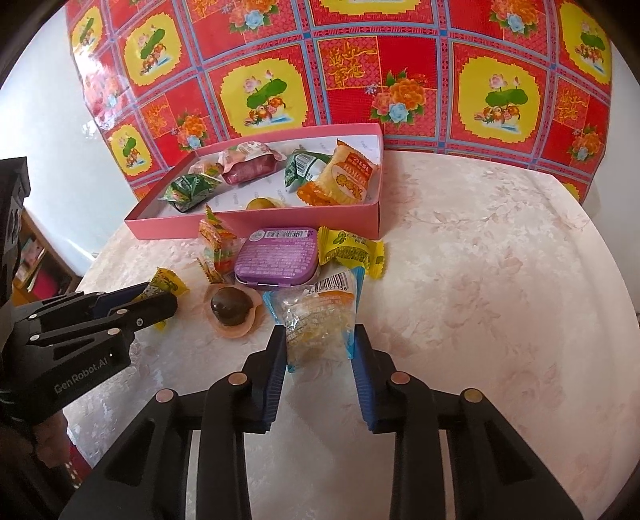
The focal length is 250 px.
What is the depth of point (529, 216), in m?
0.161
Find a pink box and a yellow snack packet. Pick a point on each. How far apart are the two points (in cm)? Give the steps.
Pink box: at (361, 219), depth ≈ 15.9 cm
Yellow snack packet: at (352, 250), depth ≈ 14.8 cm
Offset across the image ≈ 2.3 cm
Depth offset = 15.9 − 14.8 = 1.1 cm
Distance = √(offset across the image² + depth offset²) = √(2.3² + 1.1²) = 2.5 cm
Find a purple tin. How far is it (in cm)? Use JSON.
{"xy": [276, 257], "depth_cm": 15.4}
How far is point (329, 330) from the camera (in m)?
0.114
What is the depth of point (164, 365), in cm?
13.2
